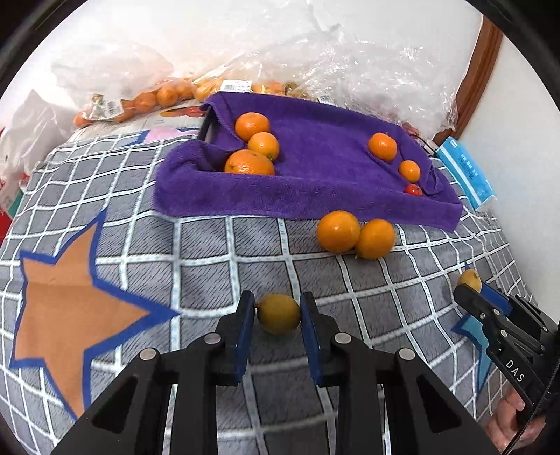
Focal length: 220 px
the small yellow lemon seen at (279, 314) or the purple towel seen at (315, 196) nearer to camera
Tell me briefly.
The small yellow lemon, it seems.
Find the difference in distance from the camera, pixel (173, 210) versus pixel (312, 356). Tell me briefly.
About 7.5 cm.
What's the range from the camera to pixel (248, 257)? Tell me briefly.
Estimated at 15.3 cm.
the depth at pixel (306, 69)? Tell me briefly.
29.1 cm, roughly.
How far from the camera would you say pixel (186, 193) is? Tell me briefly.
Depth: 14.7 cm.
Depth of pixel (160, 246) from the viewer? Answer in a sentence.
The camera is 13.8 cm from pixel (160, 246).
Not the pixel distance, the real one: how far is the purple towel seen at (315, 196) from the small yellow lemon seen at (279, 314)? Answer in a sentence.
The distance is about 9.6 cm.
